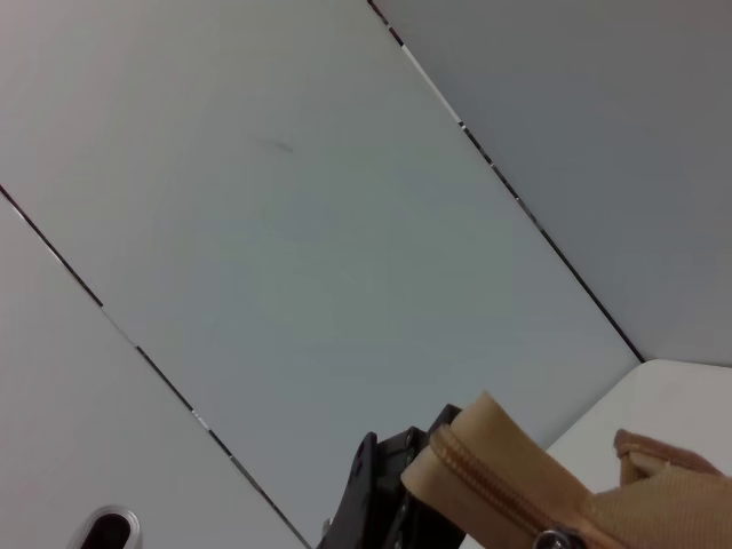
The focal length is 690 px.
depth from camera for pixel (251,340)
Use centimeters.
Approximately 69.3 cm.
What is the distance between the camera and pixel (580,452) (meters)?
Depth: 0.692 m.
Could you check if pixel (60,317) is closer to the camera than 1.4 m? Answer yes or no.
Yes
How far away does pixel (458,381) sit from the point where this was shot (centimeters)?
The camera is 73.3 cm from pixel (458,381).
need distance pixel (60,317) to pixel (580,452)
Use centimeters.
52.0 cm
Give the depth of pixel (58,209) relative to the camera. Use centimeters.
It's about 65.8 cm away.
